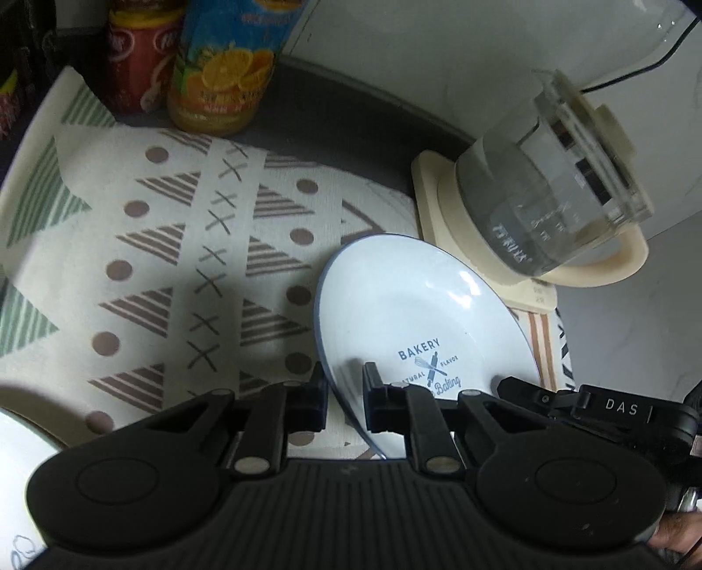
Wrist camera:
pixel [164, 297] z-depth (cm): 18.0
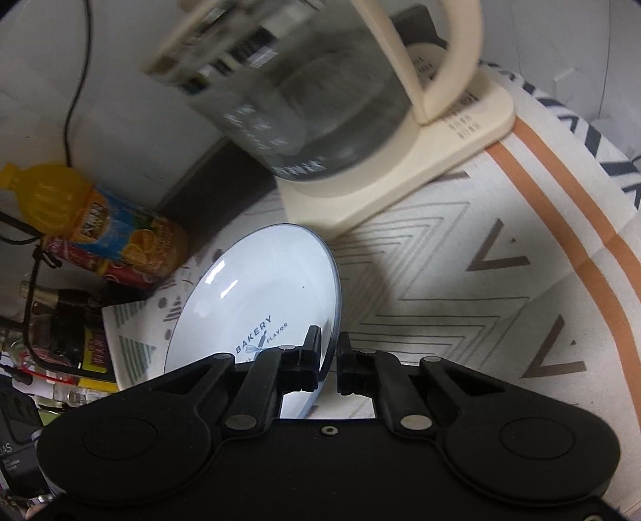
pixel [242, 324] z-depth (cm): 20.2
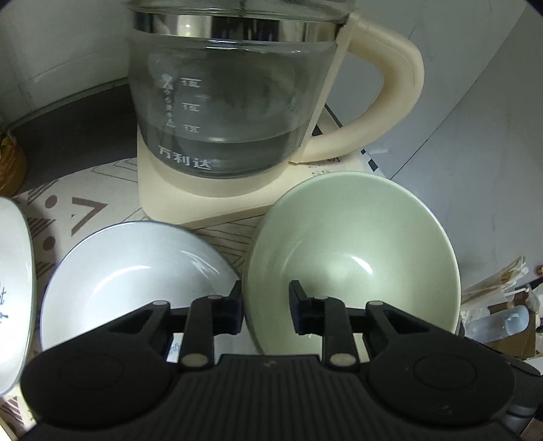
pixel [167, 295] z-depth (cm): 18.8
